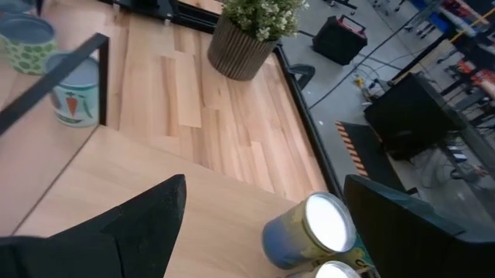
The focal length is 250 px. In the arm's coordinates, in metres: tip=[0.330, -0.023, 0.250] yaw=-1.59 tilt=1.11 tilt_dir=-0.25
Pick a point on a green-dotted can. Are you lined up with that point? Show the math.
Green-dotted can: at (26, 32)
Where the gripper would land if it went straight down: below the image
Offset right in the image ≈ -0.257 m
Offset up in the image ≈ 0.282 m
Image right, in the arm's axes = (cos(yaw), sin(yaw)) = (cos(-1.59), sin(-1.59)) = (-0.019, -1.000)
Image up, in the arm's axes = (-sin(yaw), cos(yaw)) = (1.000, -0.019)
Move = offset right × image right + offset up × image up = -0.257 × (-0.019, -1.000) + 0.282 × (1.000, -0.019) = (0.287, 0.252) m
New position = tip + move = (0.330, -0.023) + (0.287, 0.252) = (0.617, 0.229) m
Length of the move = √(0.287² + 0.252²) = 0.382 m
Lined up (within 0.02 m)? 0.382 ≥ 0.02, so no
